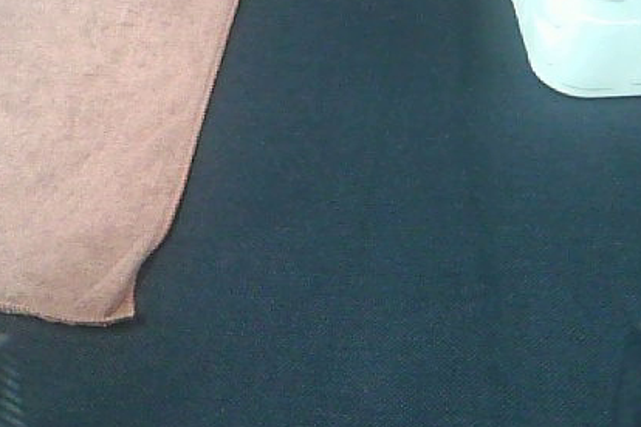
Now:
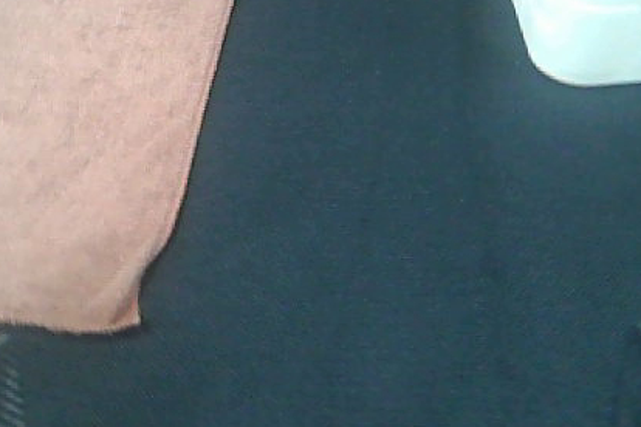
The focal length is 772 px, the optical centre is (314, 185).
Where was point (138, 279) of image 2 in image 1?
[134, 272]
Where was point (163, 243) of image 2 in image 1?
[160, 238]
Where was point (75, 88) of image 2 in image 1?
[77, 82]
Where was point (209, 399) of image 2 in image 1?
[201, 395]
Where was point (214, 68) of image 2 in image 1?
[217, 67]
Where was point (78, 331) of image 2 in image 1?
[72, 322]
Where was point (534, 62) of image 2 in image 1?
[536, 72]
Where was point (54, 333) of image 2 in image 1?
[48, 324]
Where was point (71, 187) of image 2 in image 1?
[70, 180]
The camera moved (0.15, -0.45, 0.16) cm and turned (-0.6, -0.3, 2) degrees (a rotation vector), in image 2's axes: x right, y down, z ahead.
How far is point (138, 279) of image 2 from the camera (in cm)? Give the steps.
In image 1: (134, 272)
Lens distortion: small
Without the rotation = (134, 272) rotated by (0.6, 0.3, -2) degrees = (141, 270)
Disparity in y = 270 - 279 = -9 px, too small to triangulate
Depth ≈ 41.1 cm
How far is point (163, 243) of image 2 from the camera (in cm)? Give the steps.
In image 1: (160, 238)
Lens distortion: small
Without the rotation = (160, 238) rotated by (0.6, 0.3, -2) degrees = (166, 235)
Disparity in y = 235 - 243 = -8 px, too small to triangulate
Depth ≈ 42.3 cm
